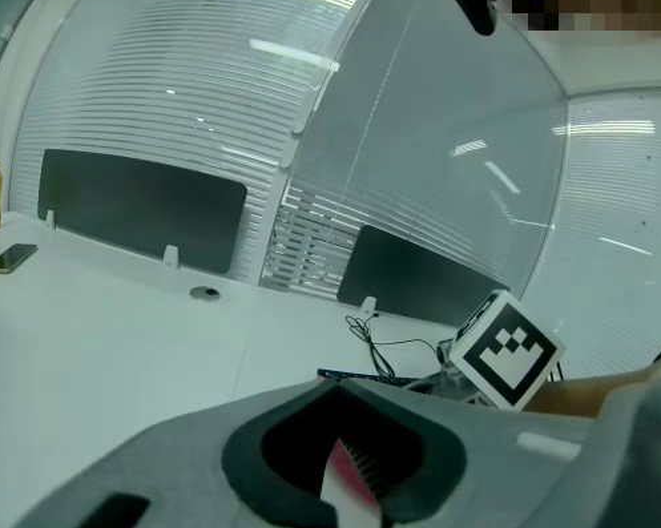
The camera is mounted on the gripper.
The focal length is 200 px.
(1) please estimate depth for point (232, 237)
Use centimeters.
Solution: 47.4 cm
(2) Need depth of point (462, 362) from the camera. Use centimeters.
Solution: 10.9 cm
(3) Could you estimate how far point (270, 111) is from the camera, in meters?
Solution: 0.447 m
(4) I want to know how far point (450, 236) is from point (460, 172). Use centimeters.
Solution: 22.6 cm
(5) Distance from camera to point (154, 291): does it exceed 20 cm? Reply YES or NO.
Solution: YES
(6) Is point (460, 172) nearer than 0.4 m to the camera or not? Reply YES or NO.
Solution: NO
